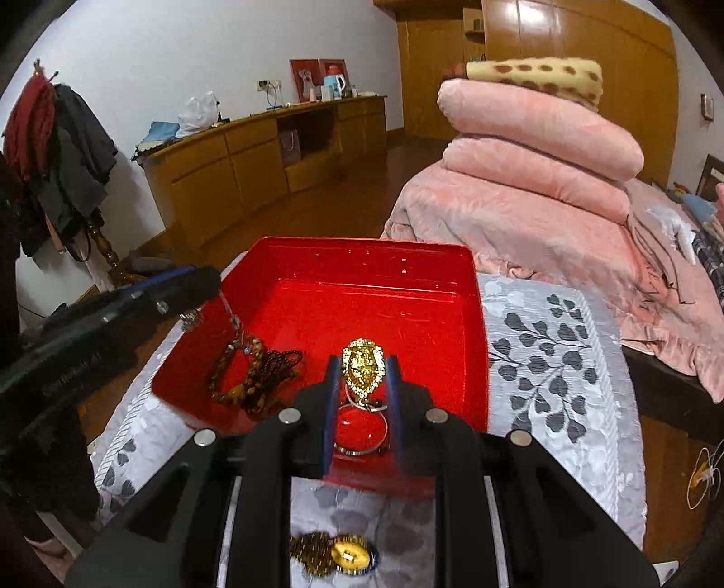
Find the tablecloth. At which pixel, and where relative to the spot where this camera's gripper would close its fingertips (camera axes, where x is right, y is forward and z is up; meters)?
(557, 362), offset (0.197, 0.099, -0.031)

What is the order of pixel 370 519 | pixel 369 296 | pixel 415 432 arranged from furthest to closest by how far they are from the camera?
1. pixel 369 296
2. pixel 370 519
3. pixel 415 432

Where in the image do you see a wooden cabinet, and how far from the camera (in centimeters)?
(254,158), 142.4 centimeters

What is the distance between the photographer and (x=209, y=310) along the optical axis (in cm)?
24.1

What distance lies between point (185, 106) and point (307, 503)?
1732mm

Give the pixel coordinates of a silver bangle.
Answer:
(362,430)

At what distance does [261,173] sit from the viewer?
150.9 centimetres

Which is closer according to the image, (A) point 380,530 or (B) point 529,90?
(A) point 380,530

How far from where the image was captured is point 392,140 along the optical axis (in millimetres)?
3103

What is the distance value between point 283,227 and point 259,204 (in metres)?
0.289

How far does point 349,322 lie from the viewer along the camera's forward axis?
0.300 m

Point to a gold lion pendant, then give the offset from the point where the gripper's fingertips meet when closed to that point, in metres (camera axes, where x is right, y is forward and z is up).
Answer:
[362,369], offset (-0.001, -0.013, 0.006)

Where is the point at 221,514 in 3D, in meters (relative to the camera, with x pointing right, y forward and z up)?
(-0.034, 0.045, -0.052)

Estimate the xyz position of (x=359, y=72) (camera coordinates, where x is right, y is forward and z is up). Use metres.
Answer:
(-0.044, 2.315, 2.466)

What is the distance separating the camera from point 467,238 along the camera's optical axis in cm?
64.6

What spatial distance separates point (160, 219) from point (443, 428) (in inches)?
79.21

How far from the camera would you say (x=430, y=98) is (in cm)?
287.3

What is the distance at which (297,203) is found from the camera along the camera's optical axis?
1.740 meters

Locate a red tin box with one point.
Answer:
[475, 326]

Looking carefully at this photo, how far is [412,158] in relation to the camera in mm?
2409

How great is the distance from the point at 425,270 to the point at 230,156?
4.886 feet

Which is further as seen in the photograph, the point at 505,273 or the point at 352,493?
the point at 505,273
